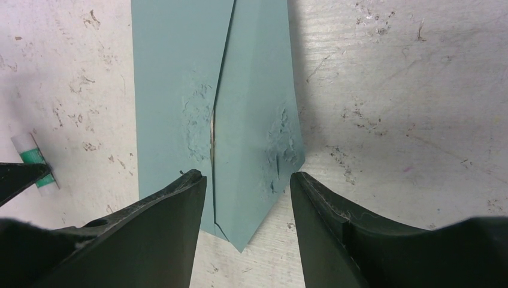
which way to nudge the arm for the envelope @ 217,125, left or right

left

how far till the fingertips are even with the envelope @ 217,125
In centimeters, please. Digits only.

6.3

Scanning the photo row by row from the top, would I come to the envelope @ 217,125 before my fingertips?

yes

